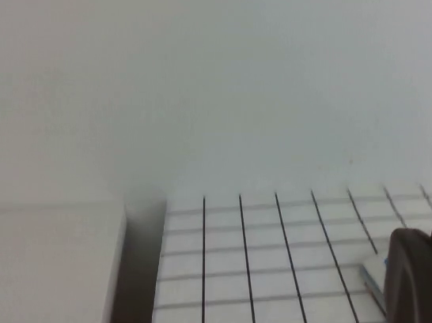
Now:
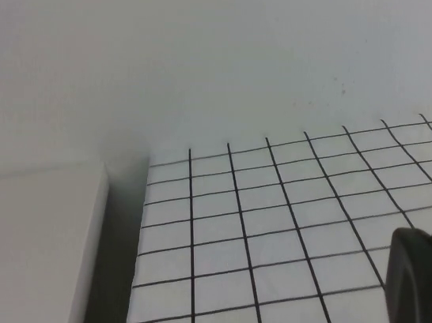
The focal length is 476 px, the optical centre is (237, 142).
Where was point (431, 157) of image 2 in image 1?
hidden
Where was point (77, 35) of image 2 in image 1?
[111, 93]
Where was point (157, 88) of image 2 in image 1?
[179, 142]
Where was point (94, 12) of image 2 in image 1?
[129, 75]
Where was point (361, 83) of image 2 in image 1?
[367, 151]
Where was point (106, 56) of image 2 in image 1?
[135, 112]
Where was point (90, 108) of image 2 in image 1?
[116, 156]
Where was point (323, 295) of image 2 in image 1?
out of view
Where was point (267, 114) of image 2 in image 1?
[278, 171]
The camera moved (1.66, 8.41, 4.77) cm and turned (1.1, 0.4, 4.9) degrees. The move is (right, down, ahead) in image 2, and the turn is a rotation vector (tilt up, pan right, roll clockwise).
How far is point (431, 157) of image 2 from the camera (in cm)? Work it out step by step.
In image 1: hidden, so can't triangulate
Depth by eye ≈ 53.3 cm
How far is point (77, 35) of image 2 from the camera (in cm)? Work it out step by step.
In image 1: (111, 93)
Lens distortion: small
Corrected for the turn = (111, 93) rotated by (-1.1, -0.4, -4.9) degrees = (104, 113)
Parallax in y = 113 - 35 = 78 px
Pixels from centre = 113 - 142 = -29 px
Depth = (focal length × move down - pixels from centre × move ahead) / parallax = (476 × 8.41 - (-29) × 4.77) / 78 = (4003.16 - (-138.33)) / 78 = 4141.49 / 78 = 53.1 cm
